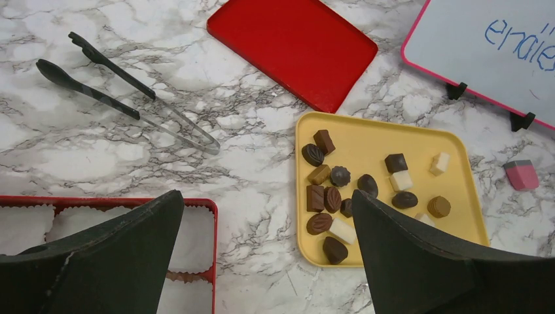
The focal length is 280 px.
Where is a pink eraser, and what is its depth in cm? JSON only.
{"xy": [519, 169], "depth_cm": 48.9}
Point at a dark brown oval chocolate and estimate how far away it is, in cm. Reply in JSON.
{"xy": [319, 225], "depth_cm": 36.4}
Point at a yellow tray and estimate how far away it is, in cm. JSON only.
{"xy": [366, 140], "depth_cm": 44.8}
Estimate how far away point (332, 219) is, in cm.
37.2
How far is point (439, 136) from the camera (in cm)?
48.8
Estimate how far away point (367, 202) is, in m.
0.125
